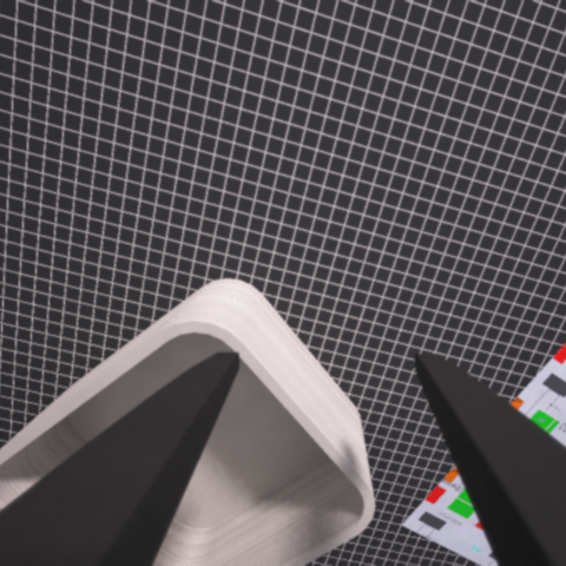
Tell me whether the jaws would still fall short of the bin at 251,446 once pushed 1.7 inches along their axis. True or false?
True
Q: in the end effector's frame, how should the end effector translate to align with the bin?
1.9 inches left and 4.0 inches down to line up with the bin.
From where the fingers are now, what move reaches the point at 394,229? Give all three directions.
Should be 1.5 inches right, 1.6 inches up and 3.3 inches forward.
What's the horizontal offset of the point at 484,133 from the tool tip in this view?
3.2 inches right or so.
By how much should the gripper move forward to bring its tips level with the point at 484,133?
Around 3.3 inches to go.
